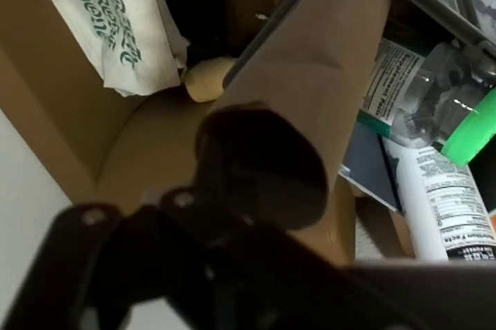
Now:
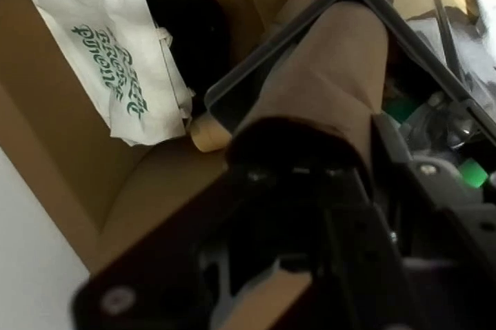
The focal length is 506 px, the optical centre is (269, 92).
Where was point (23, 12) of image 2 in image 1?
out of view
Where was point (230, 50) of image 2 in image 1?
out of view
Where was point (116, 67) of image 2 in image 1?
[108, 15]
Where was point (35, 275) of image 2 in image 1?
[33, 223]
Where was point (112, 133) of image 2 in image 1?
[105, 84]
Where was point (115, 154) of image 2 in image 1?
[108, 105]
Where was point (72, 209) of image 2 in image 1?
[68, 159]
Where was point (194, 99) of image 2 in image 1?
[189, 49]
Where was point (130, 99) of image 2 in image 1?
[123, 48]
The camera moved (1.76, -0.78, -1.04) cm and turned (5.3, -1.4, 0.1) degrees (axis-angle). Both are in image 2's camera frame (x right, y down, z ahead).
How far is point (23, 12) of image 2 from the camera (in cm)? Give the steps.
In image 1: out of view, so can't triangulate
Depth: about 108.1 cm
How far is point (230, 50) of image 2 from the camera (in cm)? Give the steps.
In image 1: out of view, so can't triangulate
Depth: about 103.9 cm
